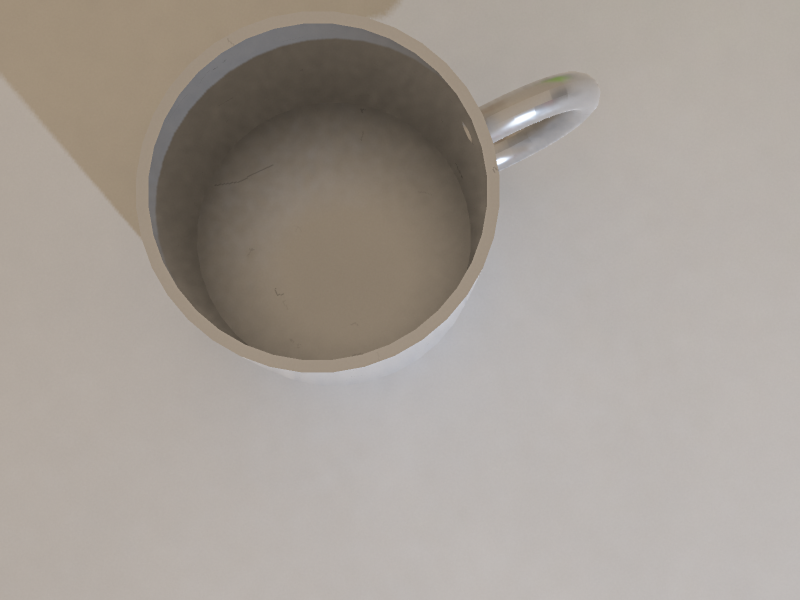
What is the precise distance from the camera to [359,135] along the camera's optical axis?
1.890 ft

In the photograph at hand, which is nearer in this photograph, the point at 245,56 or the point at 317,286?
the point at 245,56

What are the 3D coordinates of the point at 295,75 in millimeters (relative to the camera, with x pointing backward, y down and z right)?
(-528, -62, -29)

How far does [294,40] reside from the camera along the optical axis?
48.4 centimetres

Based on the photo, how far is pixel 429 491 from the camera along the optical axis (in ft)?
1.88

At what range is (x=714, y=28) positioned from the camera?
0.58 metres

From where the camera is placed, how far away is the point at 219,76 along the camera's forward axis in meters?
0.49

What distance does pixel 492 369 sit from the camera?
1.887 feet

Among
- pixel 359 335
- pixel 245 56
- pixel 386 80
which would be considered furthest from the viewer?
pixel 359 335

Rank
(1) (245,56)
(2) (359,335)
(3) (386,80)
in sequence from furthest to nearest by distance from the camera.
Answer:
(2) (359,335)
(3) (386,80)
(1) (245,56)

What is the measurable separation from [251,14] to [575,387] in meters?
0.15

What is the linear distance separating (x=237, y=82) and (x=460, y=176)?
84 mm

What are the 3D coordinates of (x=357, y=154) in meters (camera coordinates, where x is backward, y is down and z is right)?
(-0.576, -0.044, -0.013)

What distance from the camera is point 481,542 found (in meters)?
0.57

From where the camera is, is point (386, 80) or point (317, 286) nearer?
point (386, 80)

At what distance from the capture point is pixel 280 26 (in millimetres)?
467

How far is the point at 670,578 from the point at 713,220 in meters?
0.11

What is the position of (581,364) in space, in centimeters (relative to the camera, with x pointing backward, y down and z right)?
(-57.5, 1.9, 5.4)

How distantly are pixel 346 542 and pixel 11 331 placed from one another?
11.9 centimetres

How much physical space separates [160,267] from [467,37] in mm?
160

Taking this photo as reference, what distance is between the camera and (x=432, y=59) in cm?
46.6

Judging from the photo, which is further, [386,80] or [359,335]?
[359,335]
